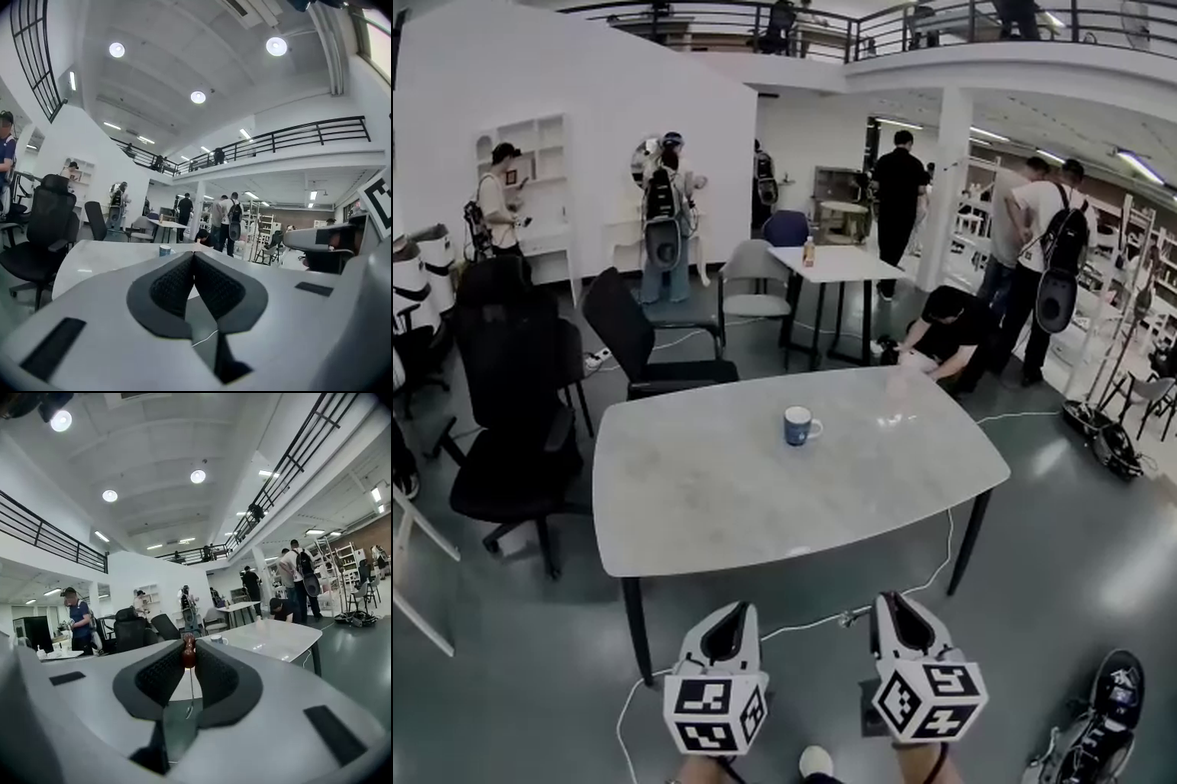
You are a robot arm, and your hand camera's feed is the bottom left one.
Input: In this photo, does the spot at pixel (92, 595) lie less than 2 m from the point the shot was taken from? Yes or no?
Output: no
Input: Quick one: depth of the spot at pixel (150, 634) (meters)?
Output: 1.45
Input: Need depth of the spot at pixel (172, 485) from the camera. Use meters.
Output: 4.01
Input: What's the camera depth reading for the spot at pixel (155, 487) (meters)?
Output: 3.93
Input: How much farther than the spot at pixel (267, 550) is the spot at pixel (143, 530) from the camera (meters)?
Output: 1.96
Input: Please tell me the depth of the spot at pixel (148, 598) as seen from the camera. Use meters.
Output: 3.93
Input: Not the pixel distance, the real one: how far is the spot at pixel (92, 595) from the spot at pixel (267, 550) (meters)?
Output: 7.06
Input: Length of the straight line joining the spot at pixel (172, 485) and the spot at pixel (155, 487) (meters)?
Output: 0.75
